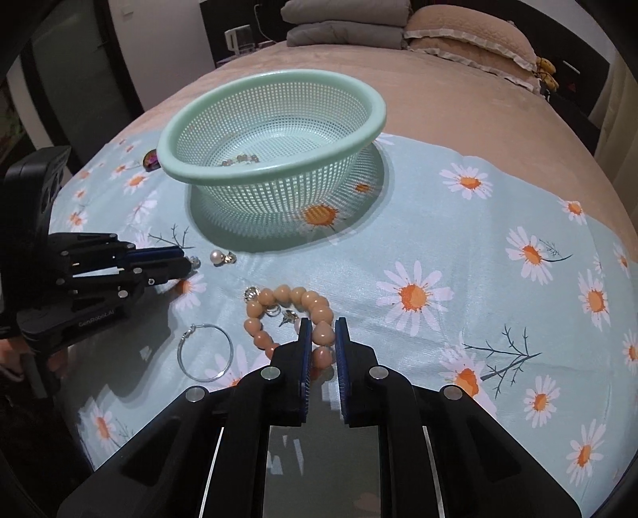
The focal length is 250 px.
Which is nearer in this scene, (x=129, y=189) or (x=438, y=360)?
(x=438, y=360)

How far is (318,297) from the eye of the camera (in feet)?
0.487

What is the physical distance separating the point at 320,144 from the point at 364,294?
7.26 inches

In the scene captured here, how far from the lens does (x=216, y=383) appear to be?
139 mm

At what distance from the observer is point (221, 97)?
21.8cm

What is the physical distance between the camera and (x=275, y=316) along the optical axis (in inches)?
6.40

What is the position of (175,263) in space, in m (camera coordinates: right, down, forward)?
(-0.110, -0.001, 0.166)

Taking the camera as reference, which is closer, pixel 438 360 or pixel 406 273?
pixel 438 360

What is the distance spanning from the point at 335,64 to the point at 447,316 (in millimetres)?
676

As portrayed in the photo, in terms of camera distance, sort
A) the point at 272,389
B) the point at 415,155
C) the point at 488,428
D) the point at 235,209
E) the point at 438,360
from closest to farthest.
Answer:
1. the point at 488,428
2. the point at 272,389
3. the point at 438,360
4. the point at 235,209
5. the point at 415,155

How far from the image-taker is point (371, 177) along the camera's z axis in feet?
0.733

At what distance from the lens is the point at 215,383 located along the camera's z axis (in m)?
0.139

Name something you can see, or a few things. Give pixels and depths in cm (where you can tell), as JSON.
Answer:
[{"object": "mint-green mesh basket", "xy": [370, 120]}, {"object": "peach bead bracelet", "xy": [279, 297]}, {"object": "pearl earring", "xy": [217, 256], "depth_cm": 18.5}, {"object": "iridescent purple brooch", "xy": [152, 160], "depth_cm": 28.3}, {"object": "thin silver hoop", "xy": [205, 353]}]

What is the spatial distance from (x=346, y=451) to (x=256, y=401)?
9.2 centimetres

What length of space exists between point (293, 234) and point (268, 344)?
8.9 cm

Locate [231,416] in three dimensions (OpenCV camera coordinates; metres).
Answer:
(-0.024, 0.041, 0.055)

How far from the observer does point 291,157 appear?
0.134 m

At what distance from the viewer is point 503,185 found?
7.90 inches
